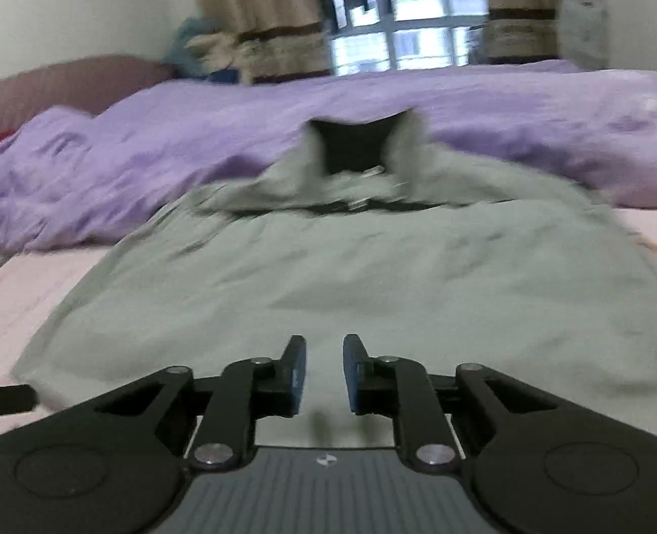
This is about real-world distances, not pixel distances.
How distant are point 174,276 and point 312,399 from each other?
195 mm

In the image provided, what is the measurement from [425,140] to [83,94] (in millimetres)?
1587

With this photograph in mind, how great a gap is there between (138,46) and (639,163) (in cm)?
252.3

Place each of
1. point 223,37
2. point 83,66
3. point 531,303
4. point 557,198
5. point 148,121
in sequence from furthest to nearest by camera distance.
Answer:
point 223,37 → point 83,66 → point 148,121 → point 557,198 → point 531,303

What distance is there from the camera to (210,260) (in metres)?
0.32

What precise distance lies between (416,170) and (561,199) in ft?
0.50

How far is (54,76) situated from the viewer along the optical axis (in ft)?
3.76

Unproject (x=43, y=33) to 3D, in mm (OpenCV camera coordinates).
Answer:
(-1411, -1142, 1169)

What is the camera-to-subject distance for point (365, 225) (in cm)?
32.3

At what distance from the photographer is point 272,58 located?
1.99m

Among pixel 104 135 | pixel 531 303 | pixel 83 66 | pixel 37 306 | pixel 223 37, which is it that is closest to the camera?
pixel 531 303

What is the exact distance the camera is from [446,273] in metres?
0.25

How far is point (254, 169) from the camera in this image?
0.46 metres

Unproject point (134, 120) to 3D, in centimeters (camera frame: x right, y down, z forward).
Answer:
(-67.0, -50.2, 110.3)

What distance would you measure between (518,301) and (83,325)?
0.34 m

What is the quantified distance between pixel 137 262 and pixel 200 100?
4.119ft

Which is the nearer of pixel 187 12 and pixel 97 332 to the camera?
pixel 97 332

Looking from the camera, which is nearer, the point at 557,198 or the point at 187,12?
the point at 557,198

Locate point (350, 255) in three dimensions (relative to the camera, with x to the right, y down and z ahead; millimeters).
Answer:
(16, -9, 280)

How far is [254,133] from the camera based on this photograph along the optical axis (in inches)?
24.08

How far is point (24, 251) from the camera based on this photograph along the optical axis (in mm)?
540

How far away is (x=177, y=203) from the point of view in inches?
17.05

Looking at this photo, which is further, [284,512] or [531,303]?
[531,303]
